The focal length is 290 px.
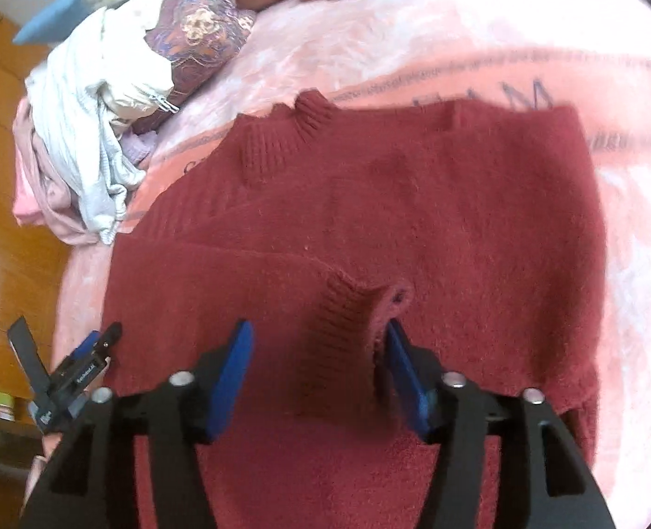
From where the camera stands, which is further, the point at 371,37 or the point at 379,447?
the point at 371,37

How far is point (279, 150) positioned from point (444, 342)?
196 millimetres

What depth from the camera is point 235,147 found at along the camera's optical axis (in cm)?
27.2

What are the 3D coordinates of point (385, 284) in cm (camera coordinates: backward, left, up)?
(-15.7, -3.3, -1.1)

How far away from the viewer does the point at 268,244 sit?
0.671ft

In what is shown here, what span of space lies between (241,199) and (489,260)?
20.0 cm

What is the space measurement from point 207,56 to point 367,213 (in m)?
0.40

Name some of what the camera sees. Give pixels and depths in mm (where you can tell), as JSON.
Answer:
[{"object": "ribbed cuff", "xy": [353, 316]}, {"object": "dark red knit sweater", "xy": [409, 210], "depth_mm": 160}, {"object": "patterned cushion", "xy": [204, 33], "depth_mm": 292}]

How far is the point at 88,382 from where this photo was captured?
19.8cm

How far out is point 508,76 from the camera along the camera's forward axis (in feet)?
0.53

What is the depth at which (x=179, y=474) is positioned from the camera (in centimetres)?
4.3

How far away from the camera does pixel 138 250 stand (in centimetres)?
29.3

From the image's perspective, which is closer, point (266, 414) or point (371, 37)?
point (266, 414)

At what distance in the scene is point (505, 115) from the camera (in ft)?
0.47

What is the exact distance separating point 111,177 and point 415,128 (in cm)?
48.3

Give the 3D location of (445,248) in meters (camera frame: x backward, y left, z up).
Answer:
(-0.146, -0.065, 0.008)

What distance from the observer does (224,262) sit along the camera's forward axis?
0.21m

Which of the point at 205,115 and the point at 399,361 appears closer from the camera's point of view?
the point at 399,361
